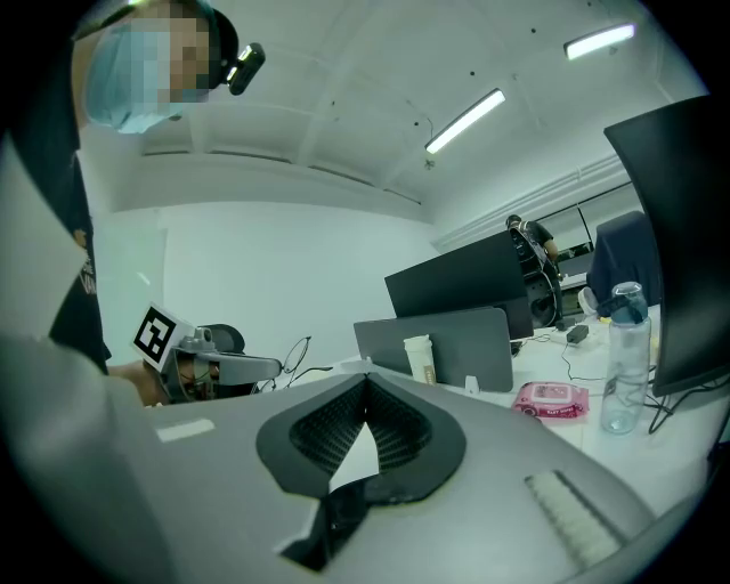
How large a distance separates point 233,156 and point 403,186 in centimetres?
313.8

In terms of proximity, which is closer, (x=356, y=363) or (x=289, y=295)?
(x=356, y=363)

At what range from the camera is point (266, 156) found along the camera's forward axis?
6.599ft

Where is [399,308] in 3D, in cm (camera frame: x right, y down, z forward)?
(16.0, 9.9, 86.9)

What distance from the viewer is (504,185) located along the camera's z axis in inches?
82.89

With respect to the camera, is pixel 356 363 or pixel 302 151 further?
pixel 302 151

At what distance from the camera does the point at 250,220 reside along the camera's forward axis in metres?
1.680

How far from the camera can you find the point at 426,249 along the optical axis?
3.167 m

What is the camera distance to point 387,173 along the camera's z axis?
280.8cm

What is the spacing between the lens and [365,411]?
98 millimetres

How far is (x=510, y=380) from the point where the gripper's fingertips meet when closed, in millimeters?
480

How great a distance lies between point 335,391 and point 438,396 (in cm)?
5.3

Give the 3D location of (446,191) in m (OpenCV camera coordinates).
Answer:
(1.588, -2.002, 3.065)

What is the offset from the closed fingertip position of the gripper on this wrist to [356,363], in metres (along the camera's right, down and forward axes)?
(-0.060, 0.355, 0.796)

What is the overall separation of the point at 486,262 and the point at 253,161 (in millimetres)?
2991

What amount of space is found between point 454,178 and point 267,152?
3.345 m

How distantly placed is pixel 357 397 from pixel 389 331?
0.660 meters

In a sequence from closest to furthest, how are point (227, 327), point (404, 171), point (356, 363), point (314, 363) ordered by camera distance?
point (227, 327)
point (356, 363)
point (314, 363)
point (404, 171)

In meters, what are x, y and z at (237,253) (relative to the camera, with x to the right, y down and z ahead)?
(-1.358, -0.368, 1.523)

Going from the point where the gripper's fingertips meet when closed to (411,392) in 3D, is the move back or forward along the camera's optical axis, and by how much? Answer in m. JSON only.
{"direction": "back", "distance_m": 0.027}

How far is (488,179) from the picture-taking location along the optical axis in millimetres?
2301

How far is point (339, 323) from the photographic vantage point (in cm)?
190.2

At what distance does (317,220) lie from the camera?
2142 millimetres

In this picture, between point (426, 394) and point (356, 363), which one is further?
point (356, 363)

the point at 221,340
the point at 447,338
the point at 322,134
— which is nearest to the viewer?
the point at 447,338

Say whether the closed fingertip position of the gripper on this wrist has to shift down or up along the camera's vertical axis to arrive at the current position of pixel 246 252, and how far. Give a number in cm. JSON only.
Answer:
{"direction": "up", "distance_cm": 43.8}

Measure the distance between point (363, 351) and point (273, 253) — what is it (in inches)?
58.09
